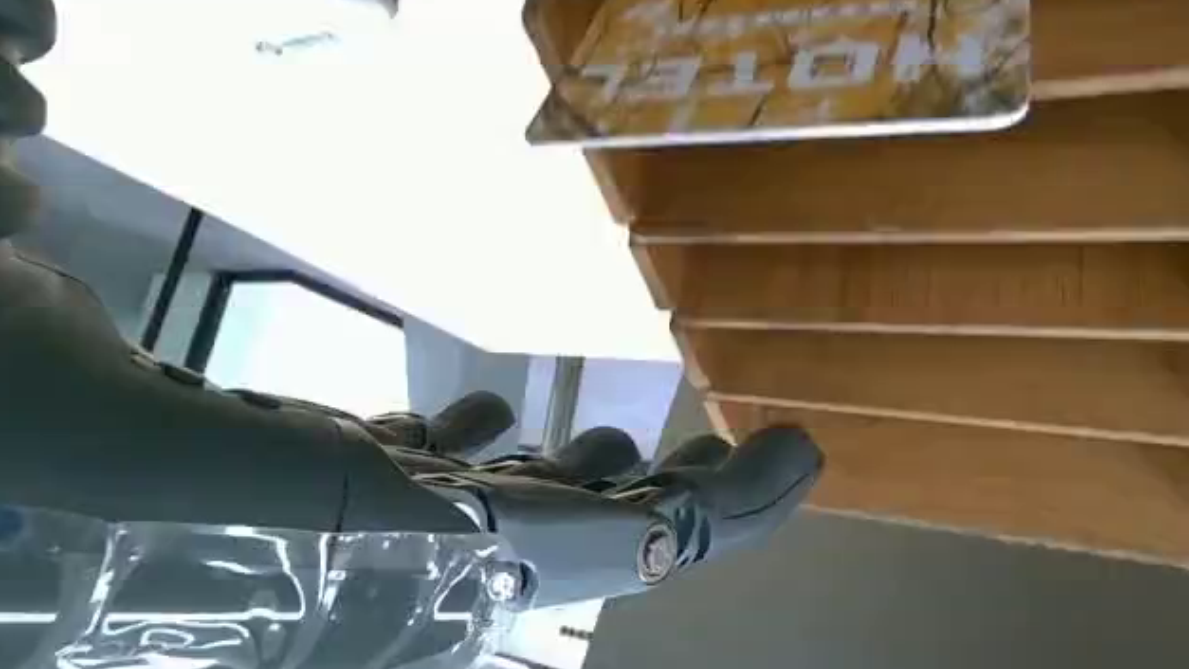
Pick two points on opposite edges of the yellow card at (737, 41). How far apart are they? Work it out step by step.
Physical size ≈ 5.5 cm
Endpoints: (567, 50), (1029, 26)
Size in the image = √((1029 - 567)² + (50 - 26)²) = 463 px
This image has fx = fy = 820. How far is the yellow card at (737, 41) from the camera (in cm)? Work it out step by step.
Depth = focal length · physical size / size in the image = 820 · 5.5 / 463 = 9.7 cm
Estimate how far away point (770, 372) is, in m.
0.186
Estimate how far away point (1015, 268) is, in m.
0.150
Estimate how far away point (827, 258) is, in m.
0.166
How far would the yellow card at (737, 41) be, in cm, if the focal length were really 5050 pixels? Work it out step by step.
Depth = focal length · physical size / size in the image = 5050 · 5.5 / 463 = 60.0 cm
